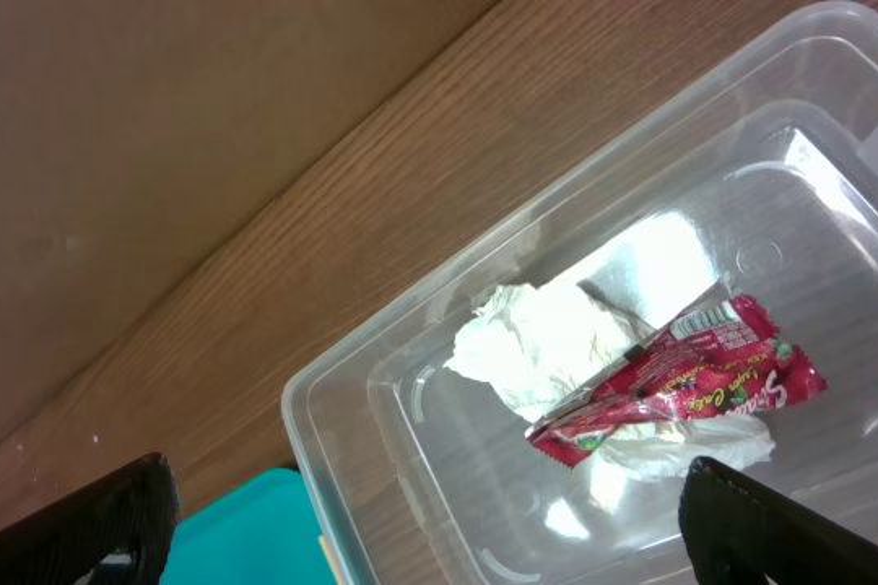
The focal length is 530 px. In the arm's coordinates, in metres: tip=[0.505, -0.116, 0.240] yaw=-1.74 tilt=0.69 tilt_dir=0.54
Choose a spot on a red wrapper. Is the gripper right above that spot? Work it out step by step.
Red wrapper: pixel (717, 368)
Where the gripper would land: (606, 387)
Offset right in the image ≈ 0.050 m
Offset up in the image ≈ 0.011 m
Image right, in the arm's axes = (cos(yaw), sin(yaw)) = (cos(-1.74), sin(-1.74)) = (-0.168, -0.986)
Image up, in the arm's axes = (-sin(yaw), cos(yaw)) = (0.986, -0.168)
Move = offset right × image right + offset up × image up = 0.050 × (-0.168, -0.986) + 0.011 × (0.986, -0.168) = (0.002, -0.051) m
Goal = tip + move = (0.505, -0.116) + (0.002, -0.051) = (0.507, -0.167) m
Distance to move = √(0.002² + (-0.051)²) = 0.051 m
Lined up (within 0.02 m)? 0.051 ≥ 0.02, so no
